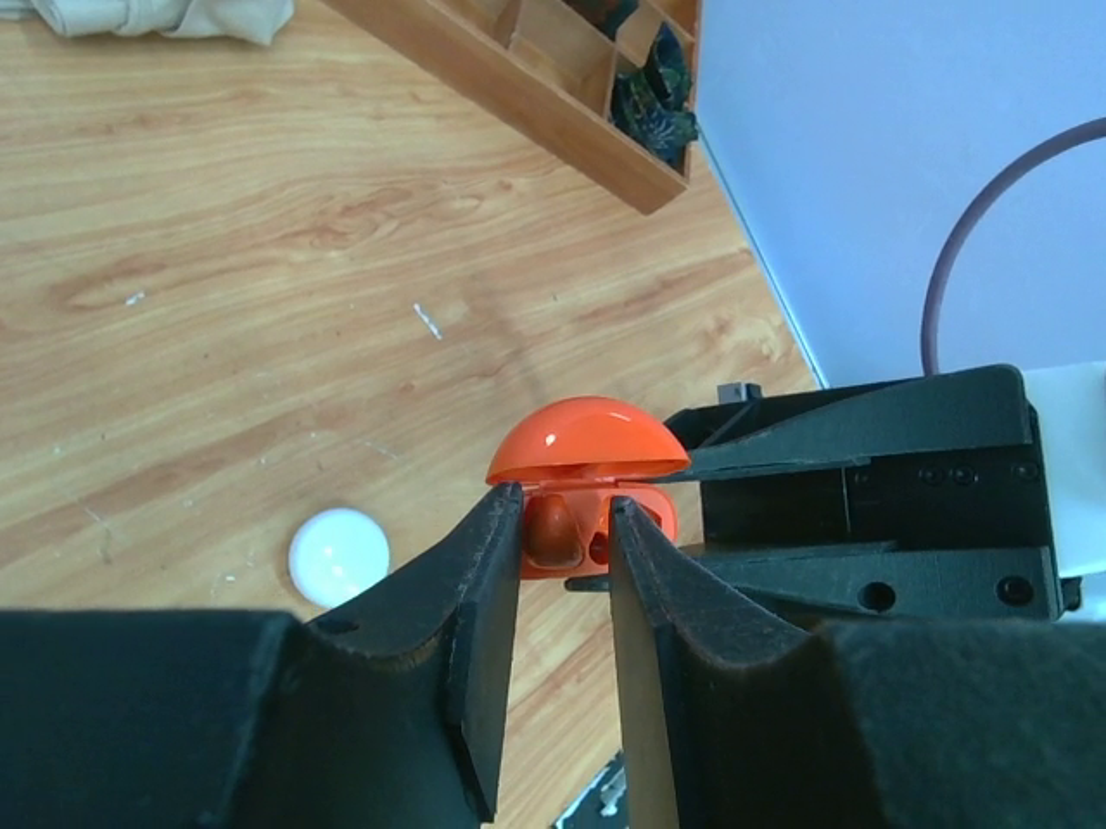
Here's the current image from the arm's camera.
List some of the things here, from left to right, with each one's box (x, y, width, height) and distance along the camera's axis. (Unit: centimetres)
1. white round disc: [289, 508, 100, 102], 33.0 cm
2. wooden compartment box: [327, 0, 375, 212], 54.0 cm

